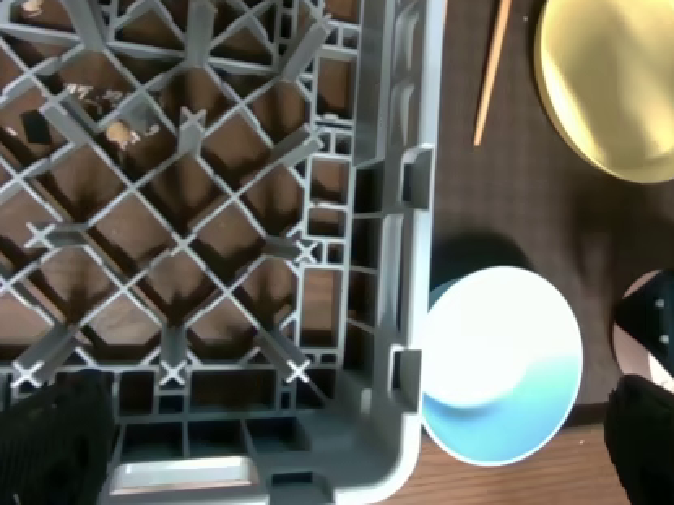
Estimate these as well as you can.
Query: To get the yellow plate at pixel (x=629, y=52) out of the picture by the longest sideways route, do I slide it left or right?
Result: Left
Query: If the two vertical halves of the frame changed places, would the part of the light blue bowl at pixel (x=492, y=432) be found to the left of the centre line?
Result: Yes
